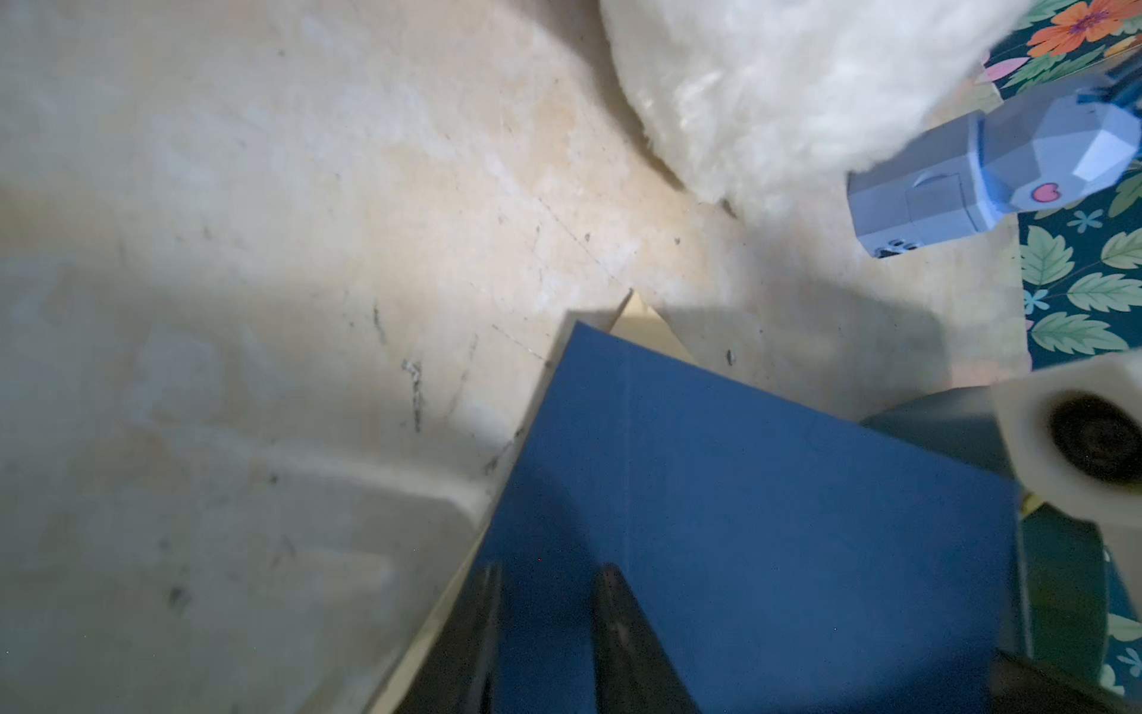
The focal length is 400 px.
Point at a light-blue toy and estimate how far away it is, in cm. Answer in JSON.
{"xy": [929, 182], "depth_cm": 21.4}
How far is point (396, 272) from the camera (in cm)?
9.9
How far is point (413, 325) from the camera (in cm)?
10.0
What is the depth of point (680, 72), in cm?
9.7
